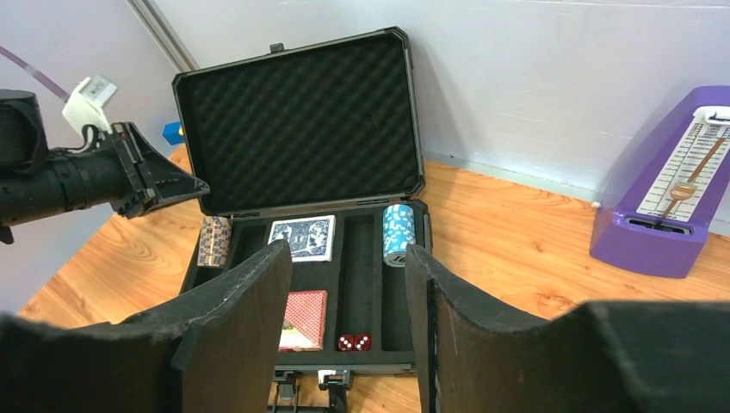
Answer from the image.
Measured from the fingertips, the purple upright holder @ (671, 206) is 37 centimeters away.
